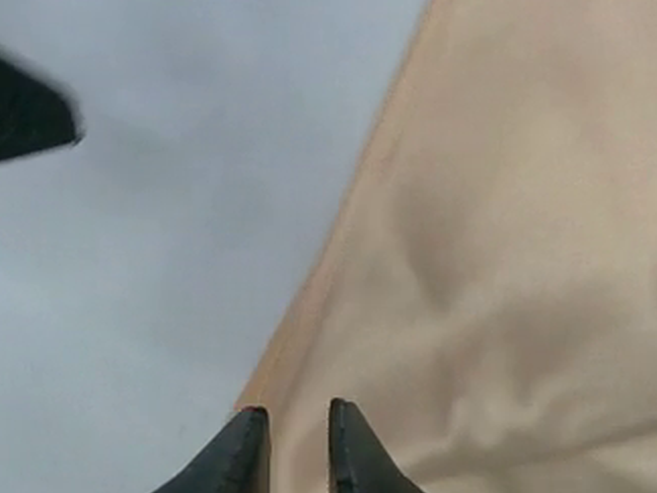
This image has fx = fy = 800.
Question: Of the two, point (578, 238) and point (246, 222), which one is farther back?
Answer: point (246, 222)

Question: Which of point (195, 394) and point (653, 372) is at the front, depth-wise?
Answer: point (653, 372)

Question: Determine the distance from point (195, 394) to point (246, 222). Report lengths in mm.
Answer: 58 mm

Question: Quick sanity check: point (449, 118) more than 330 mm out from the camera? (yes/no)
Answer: no

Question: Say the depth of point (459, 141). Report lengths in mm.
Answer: 225 mm

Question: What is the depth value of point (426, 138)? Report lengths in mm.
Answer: 231 mm

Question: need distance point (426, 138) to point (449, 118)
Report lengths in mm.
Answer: 8 mm

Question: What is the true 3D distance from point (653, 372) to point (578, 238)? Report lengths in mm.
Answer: 38 mm

